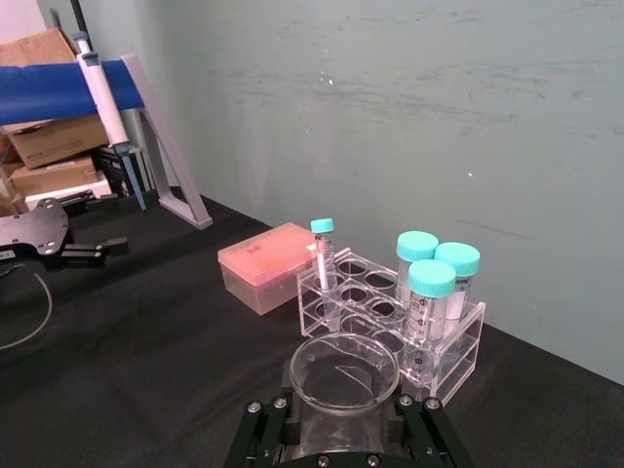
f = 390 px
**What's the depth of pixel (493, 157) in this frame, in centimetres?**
about 61.5 cm

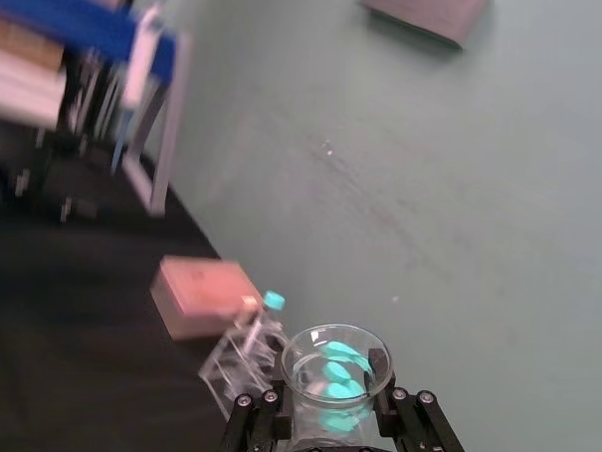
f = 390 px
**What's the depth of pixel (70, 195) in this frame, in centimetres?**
about 51.6 cm

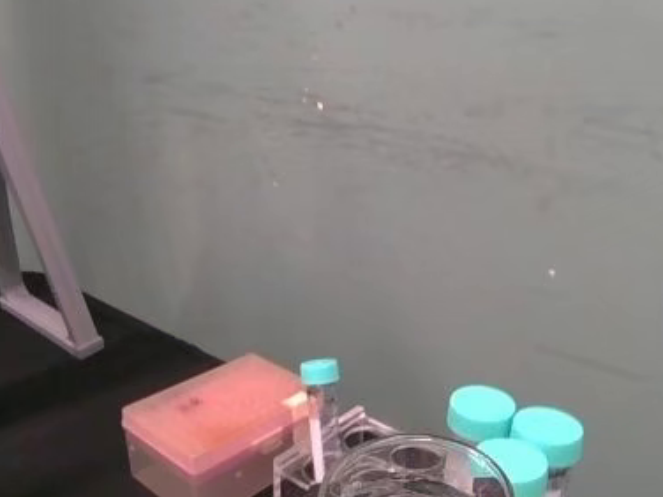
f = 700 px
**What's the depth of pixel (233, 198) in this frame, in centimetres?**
about 102.1 cm

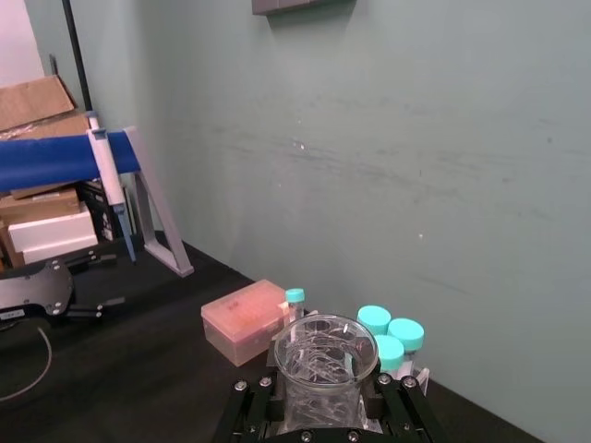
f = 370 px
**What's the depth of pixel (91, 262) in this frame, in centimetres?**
about 47.1 cm

